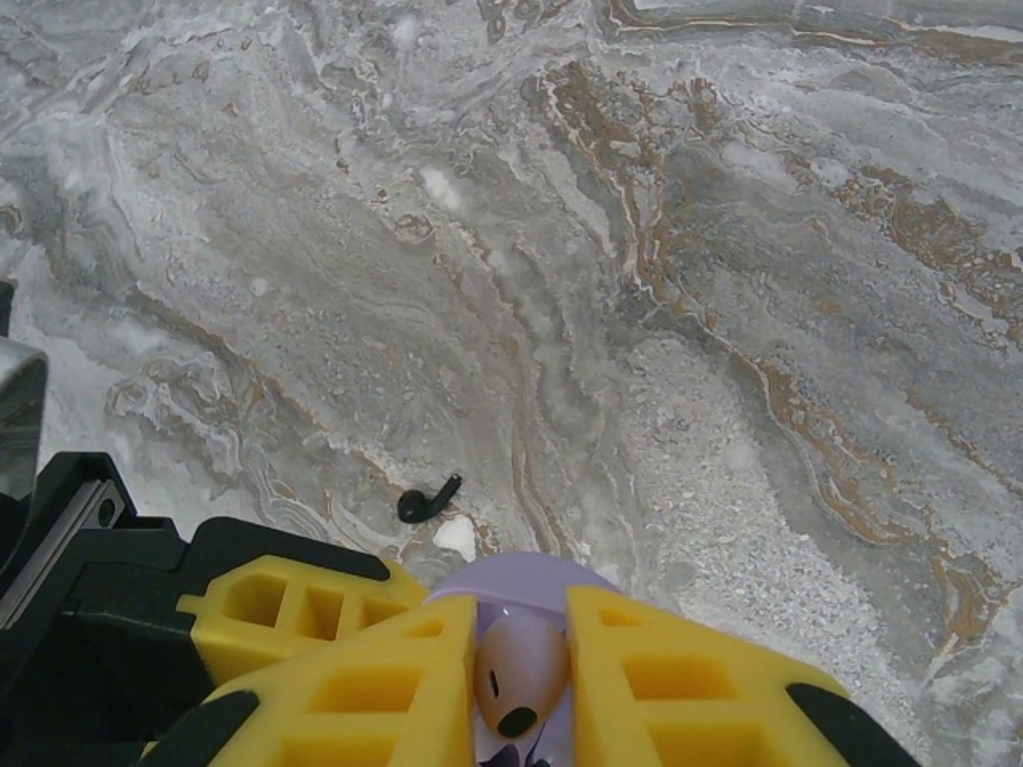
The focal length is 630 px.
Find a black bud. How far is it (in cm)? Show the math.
Pixel: (429, 504)
Edges: (396, 513), (456, 491)
Span in pixels = √((456 − 396)² + (513 − 491)²) = 64 px
True span ≈ 2.8 cm
Distance from the camera = focal length × true span / span in pixels = 630 × 2.8 / 64 = 27.6 cm
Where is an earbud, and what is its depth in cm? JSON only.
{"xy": [515, 673], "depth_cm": 8.5}
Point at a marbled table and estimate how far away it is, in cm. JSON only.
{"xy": [720, 320], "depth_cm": 27.5}
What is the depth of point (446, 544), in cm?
28.2
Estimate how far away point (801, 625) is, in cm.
23.8
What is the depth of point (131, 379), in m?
0.350
